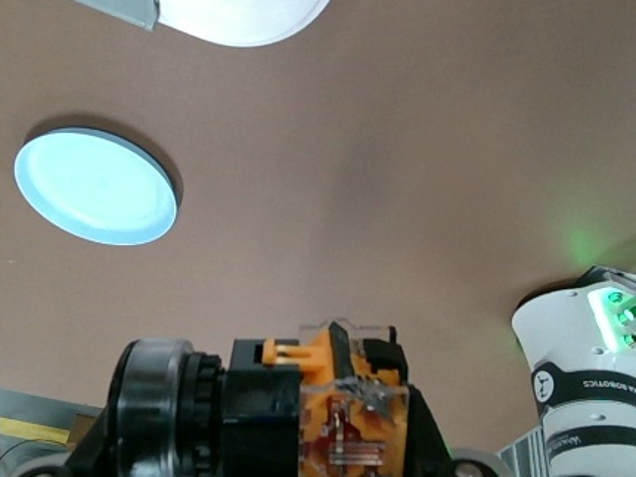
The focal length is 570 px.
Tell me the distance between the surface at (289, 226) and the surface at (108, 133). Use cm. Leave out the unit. 23.8
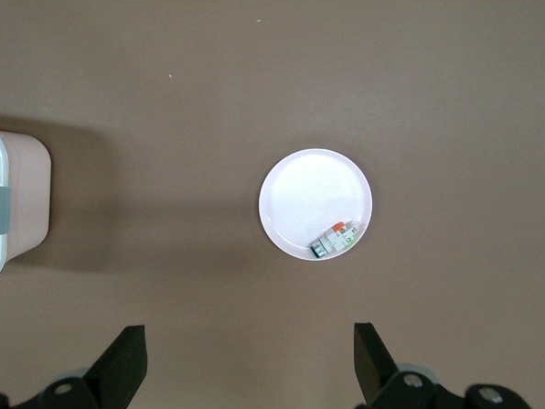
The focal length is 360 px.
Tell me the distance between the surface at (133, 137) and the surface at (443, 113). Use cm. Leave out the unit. 51.4
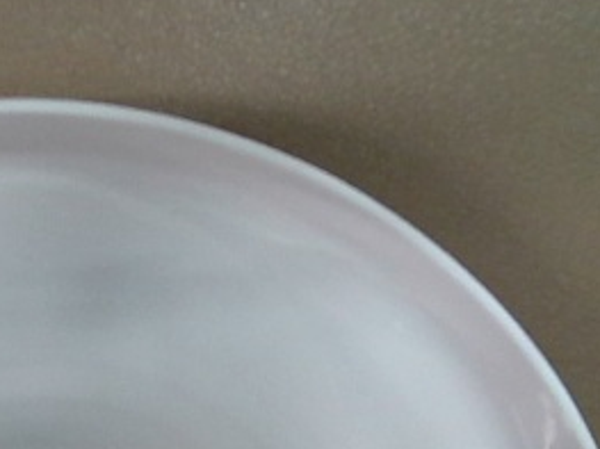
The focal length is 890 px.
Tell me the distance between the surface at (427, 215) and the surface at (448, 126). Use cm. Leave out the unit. 1.4
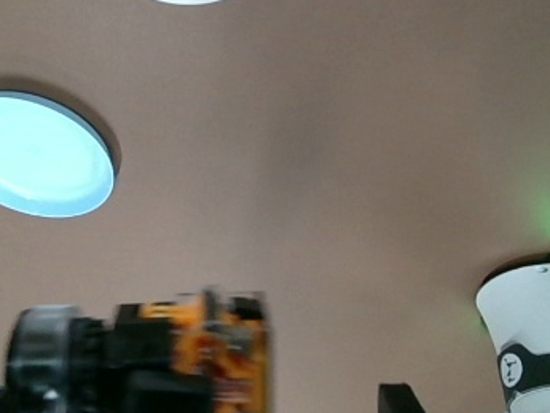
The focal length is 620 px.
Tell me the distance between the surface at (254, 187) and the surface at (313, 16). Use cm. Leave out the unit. 23.1
